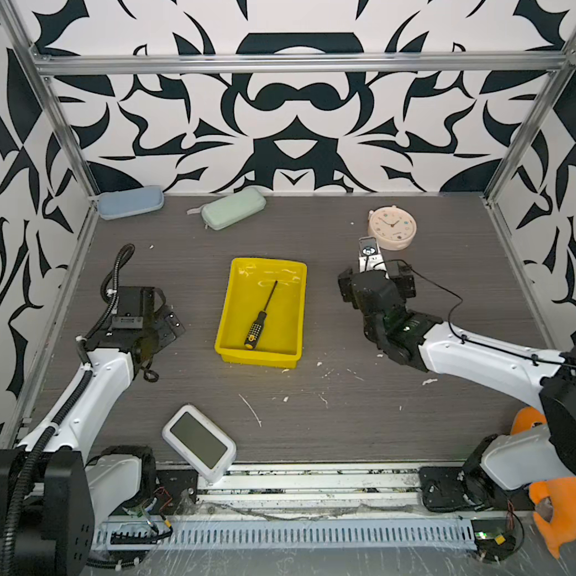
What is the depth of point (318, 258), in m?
1.101
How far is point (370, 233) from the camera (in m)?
1.131
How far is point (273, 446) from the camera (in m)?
0.811
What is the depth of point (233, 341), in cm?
93.6
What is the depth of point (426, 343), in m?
0.603
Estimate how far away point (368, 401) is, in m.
0.861
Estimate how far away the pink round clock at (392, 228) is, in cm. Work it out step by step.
Edge pixels: (366, 228), (418, 228)
Actual size ≈ 14.0 cm
Size in the image = 418 - 366 = 52 px
Focal length ≈ 420 px
Depth = focal length × actual size / size in the image = 420 × 14.0 / 52 = 113.1 cm
